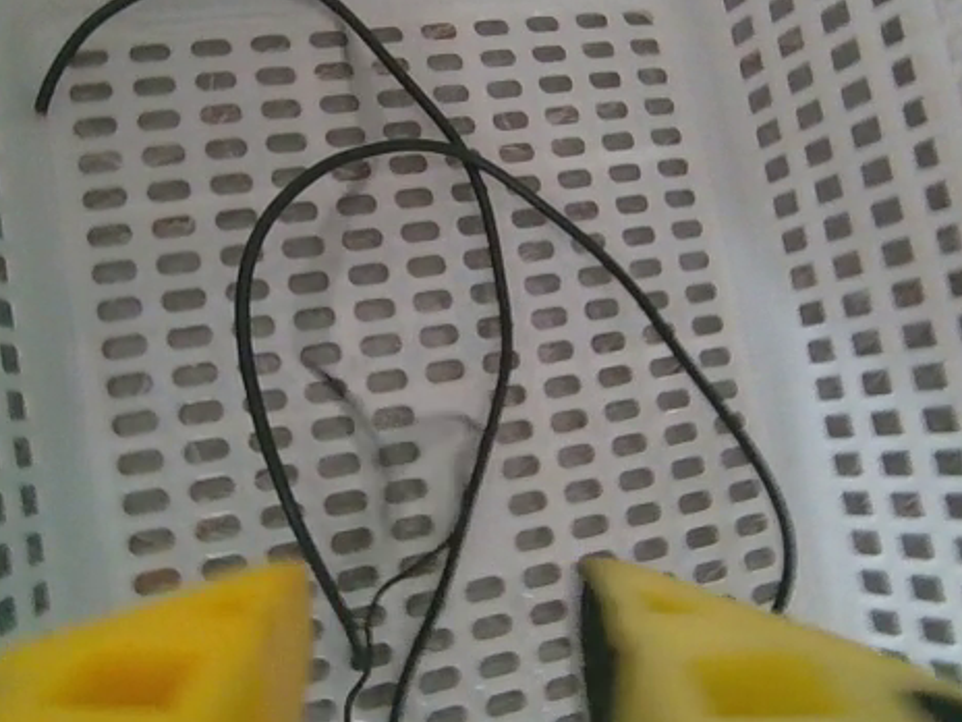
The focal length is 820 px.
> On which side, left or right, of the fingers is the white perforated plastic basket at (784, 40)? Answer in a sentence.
For alignment with the white perforated plastic basket at (784, 40), the direction of travel is right.
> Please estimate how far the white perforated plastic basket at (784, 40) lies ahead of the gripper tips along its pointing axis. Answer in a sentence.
Along the gripper's pointing direction, the white perforated plastic basket at (784, 40) lies ahead of the fingertips by 16.3 centimeters.
